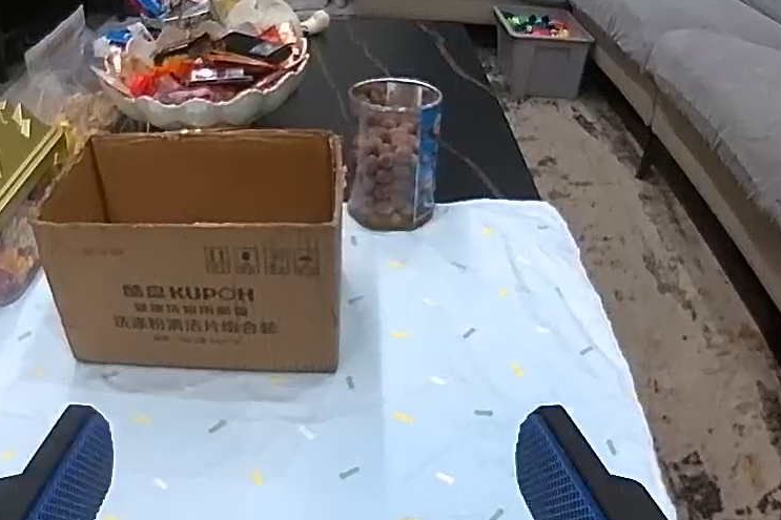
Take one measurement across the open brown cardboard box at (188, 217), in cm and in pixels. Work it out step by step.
Physical size ≈ 21.1 cm
Edge pixels: (185, 369), (191, 132)
Apparent size = √((191 − 185)² + (369 − 132)²) = 237 px
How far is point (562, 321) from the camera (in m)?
0.57
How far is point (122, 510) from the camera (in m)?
0.43
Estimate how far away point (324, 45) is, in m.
1.18
